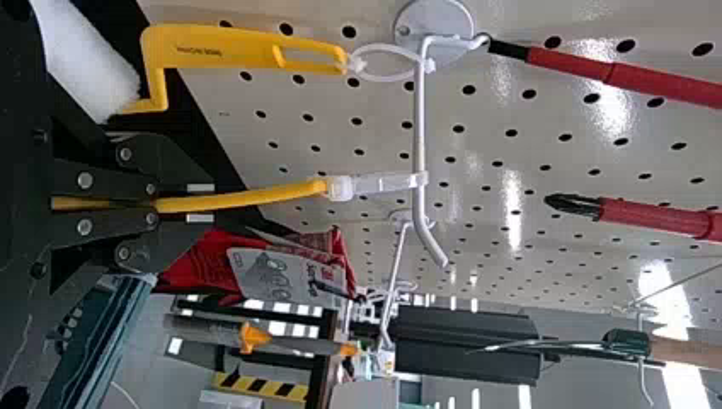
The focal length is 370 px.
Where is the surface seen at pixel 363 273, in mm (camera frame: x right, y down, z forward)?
(3, 88, 459)

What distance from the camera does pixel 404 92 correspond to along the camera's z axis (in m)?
0.192

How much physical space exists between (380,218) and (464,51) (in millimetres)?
185

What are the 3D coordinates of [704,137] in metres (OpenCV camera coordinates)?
(0.179, -0.035, 0.191)

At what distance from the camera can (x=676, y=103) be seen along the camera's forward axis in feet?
0.575

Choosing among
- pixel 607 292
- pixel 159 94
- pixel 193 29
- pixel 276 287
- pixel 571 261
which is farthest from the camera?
pixel 607 292

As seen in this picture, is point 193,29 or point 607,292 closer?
point 193,29

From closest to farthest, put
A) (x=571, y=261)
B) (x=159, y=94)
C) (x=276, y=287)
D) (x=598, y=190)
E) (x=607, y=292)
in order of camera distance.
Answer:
(x=159, y=94), (x=598, y=190), (x=276, y=287), (x=571, y=261), (x=607, y=292)

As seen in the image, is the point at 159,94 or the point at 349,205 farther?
the point at 349,205

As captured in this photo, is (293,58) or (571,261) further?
(571,261)

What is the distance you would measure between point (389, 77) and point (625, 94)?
0.115 meters

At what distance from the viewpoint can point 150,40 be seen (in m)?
0.161

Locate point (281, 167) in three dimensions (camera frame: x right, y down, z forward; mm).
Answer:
(-58, -26, 271)

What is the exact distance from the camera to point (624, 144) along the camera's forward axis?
0.203m

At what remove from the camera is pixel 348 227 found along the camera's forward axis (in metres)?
0.346

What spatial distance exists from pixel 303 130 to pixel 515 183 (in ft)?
0.475

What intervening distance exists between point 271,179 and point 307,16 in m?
0.149

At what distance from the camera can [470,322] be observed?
1763 millimetres

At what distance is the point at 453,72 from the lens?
17.7 centimetres

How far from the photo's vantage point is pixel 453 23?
15.1cm

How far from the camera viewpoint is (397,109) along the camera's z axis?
0.670ft

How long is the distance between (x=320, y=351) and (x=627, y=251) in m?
0.332

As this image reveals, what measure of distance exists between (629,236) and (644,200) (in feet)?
0.195
